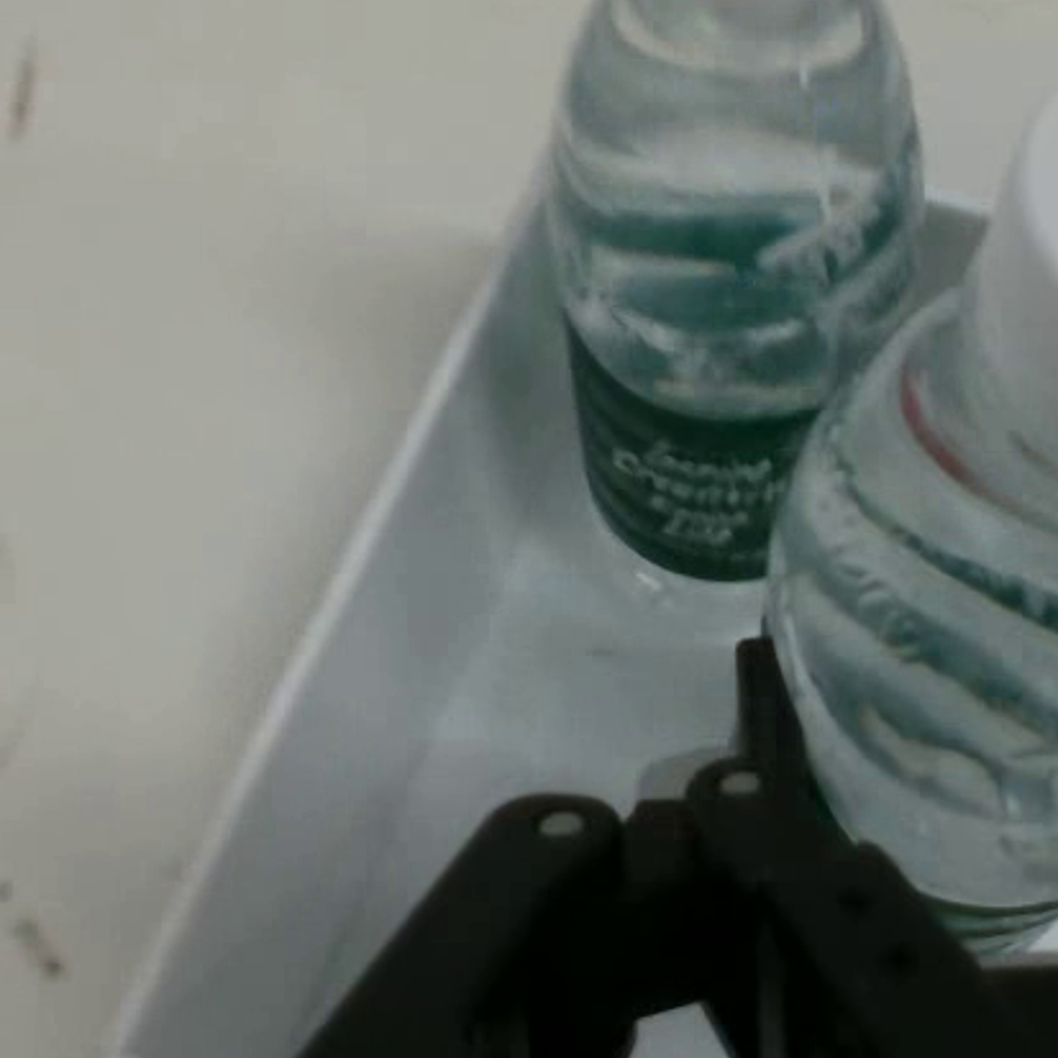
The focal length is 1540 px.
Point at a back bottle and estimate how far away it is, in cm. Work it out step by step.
Position in the image: (723, 306)
Edges: (557, 251), (913, 251)
Size in the image = 913 - 557 = 356 px
Real size: about 5.4 cm
Depth = focal length * real size / size in the image = 1540 * 5.4 / 356 = 23.4 cm
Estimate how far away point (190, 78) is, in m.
0.406
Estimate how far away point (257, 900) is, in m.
0.257
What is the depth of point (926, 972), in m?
0.105
